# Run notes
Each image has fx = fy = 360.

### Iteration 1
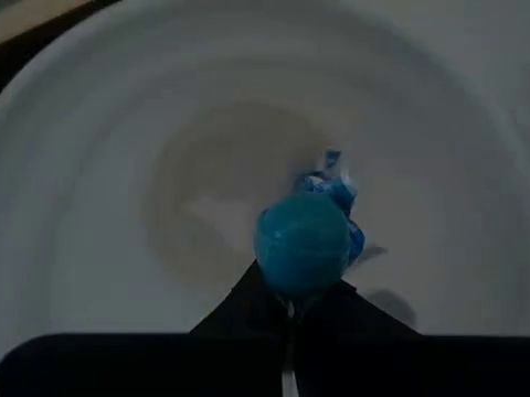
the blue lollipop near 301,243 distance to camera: 7.4 cm.
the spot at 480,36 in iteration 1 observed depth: 18.8 cm.
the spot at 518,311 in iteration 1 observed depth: 21.9 cm.

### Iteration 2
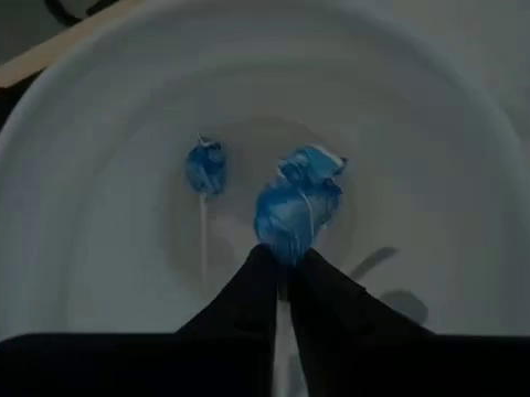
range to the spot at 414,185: 20.0 cm.
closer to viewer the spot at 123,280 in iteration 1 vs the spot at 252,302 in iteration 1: The spot at 252,302 in iteration 1.
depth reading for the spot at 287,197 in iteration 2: 9.6 cm.
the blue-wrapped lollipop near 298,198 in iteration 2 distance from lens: 9.6 cm.
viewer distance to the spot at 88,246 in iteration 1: 19.4 cm.
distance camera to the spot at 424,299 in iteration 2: 20.7 cm.
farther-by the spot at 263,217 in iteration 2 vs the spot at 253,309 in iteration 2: 2.9 cm.
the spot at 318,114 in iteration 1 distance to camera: 19.4 cm.
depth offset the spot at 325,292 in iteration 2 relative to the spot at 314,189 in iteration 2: -2.5 cm.
